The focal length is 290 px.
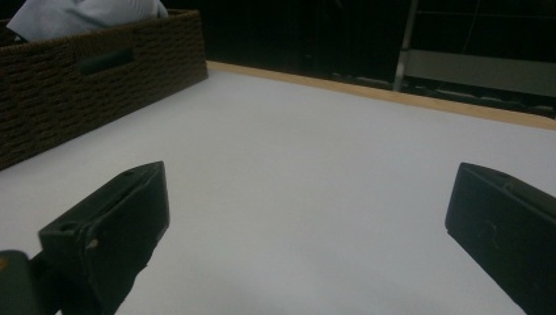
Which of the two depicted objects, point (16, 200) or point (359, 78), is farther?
point (359, 78)

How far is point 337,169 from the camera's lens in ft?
0.998

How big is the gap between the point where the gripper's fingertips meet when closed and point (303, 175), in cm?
18.7

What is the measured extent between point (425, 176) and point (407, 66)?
63.15 inches

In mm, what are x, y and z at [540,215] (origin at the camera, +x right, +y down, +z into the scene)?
(56, 13, 61)

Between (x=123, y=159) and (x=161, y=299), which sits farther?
(x=123, y=159)

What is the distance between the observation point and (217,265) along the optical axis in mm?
213

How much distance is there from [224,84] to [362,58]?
1.549 meters

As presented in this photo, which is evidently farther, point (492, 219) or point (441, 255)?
point (441, 255)

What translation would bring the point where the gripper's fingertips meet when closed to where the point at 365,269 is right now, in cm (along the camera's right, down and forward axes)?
(5.5, 7.5, 9.3)

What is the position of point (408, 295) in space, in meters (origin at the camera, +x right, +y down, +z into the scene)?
(0.087, 0.092, 0.188)

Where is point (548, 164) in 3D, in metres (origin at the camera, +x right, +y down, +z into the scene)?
(0.284, 0.008, 0.296)

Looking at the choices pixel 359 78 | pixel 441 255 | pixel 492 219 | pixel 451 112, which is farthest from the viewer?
pixel 359 78

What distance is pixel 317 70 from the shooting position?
1813mm

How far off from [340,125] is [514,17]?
1609 millimetres

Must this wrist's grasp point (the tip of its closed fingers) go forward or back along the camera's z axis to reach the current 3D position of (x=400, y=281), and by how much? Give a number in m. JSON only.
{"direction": "forward", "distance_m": 0.084}

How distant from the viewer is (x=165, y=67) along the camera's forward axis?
0.467m

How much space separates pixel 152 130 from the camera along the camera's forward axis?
1.281 ft

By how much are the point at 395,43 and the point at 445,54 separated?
28.7 centimetres

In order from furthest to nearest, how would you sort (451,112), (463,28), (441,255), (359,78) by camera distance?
(359,78)
(463,28)
(451,112)
(441,255)

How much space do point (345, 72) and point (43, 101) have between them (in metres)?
1.880

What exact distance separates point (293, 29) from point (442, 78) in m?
0.894

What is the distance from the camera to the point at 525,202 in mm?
65

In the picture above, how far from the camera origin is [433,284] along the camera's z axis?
19.4 centimetres

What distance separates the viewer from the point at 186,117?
0.420 meters

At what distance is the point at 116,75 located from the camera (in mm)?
403

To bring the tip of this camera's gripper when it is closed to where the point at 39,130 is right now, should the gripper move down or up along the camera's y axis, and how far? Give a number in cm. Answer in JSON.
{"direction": "up", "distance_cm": 3.9}
